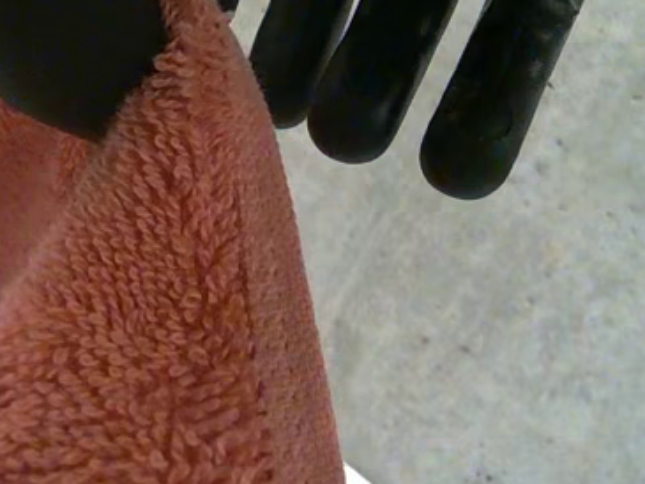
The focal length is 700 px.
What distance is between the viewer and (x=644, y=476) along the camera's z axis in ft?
2.080

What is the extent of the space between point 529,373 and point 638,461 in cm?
10.9

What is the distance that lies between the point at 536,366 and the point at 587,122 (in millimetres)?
226

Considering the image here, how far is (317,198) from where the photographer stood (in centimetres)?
75.1

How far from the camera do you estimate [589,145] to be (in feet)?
2.121

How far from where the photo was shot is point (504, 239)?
2.219 feet

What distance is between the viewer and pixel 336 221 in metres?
0.742

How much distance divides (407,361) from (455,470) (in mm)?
108

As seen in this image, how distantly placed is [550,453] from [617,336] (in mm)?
121

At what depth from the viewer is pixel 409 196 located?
711 mm

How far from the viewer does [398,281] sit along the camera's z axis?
0.716 meters

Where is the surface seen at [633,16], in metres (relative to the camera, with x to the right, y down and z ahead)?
(0.275, -0.201, 0.630)

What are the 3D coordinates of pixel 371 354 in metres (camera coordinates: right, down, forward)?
(0.048, 0.112, 0.728)

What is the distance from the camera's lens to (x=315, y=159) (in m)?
0.752

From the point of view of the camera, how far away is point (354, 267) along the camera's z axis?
0.735m

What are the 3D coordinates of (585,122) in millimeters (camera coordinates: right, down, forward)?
(237, -109, 647)
